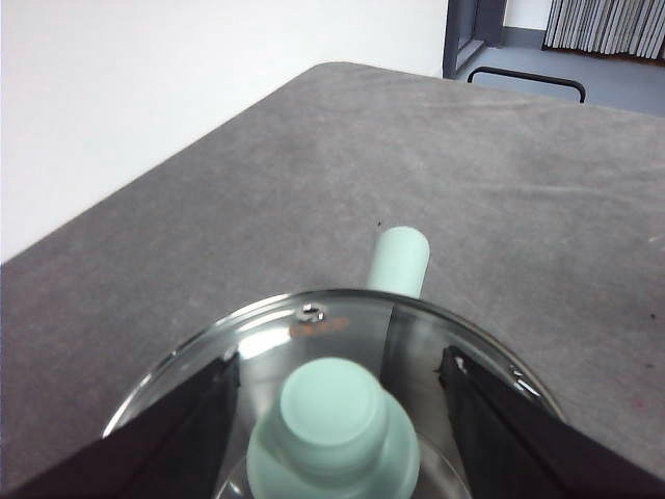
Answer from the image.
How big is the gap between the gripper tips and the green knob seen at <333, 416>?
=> Approximately 1.4 cm.
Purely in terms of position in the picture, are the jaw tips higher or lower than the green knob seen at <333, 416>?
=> Higher.
